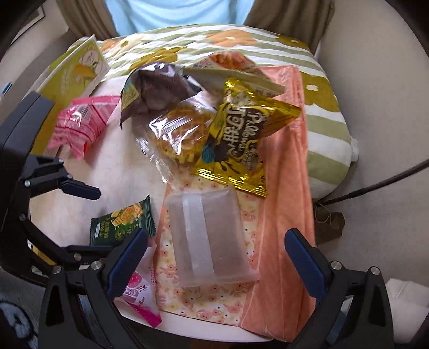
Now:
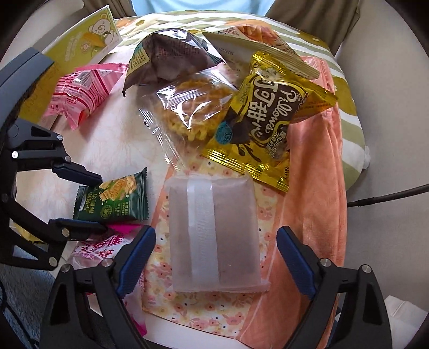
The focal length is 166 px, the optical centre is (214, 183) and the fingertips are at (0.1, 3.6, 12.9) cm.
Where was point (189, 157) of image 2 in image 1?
[183, 176]
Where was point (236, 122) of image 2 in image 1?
[215, 144]
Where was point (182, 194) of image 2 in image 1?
[179, 207]
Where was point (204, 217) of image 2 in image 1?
[198, 223]
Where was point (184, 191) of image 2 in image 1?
[180, 205]
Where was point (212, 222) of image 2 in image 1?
[204, 227]
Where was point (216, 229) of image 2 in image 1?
[207, 232]
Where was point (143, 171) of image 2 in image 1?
[146, 198]
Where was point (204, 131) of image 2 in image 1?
[192, 154]
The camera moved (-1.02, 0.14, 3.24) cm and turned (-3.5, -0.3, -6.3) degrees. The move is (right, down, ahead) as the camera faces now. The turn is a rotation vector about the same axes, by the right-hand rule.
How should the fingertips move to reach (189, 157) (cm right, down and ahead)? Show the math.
Same point in image 1: (183, 176)
Lens distortion: small
Without the rotation = (183, 176) rotated by (3.5, 0.3, 6.3) degrees = (185, 163)
Shift in y = 163 - 157 = 6 px, too small to triangulate
Estimated depth ~ 15.1 cm
Right of the camera = (x - centre x) * depth / focal length = (189 - 214) * 15.1 / 166 = -2.3 cm
Down from the camera = (y - centre y) * depth / focal length = (157 - 183) * 15.1 / 166 = -2.4 cm
Offset = (right, down, depth) - fingertips = (-2.3, -2.4, 15.1) - (0.1, 3.6, 12.9) = (-2.4, -6.0, 2.2) cm
Would closing now pinch that exact spot? no
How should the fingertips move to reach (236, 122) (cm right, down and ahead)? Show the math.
Same point in image 1: (215, 144)
Lens distortion: small
Without the rotation = (215, 144) rotated by (3.5, 0.3, 6.3) degrees = (221, 134)
Shift in x = 221 - 236 = -15 px
Pixels from centre = 221 - 214 = 7 px
Depth = (focal length * move right - pixels from centre * move ahead) / shift = (166 * (-1.02) - 7 * 3.24) / (-15) = (-169.32 - 22.68) / (-15) = -192 / (-15) = 12.8 cm
Right of the camera ~ 1.8 cm
Down from the camera ~ -5.0 cm
Offset = (right, down, depth) - fingertips = (1.8, -5.0, 12.8) - (0.1, 3.6, 12.9) = (1.7, -8.6, -0.1) cm
Would closing now pinch that exact spot? no
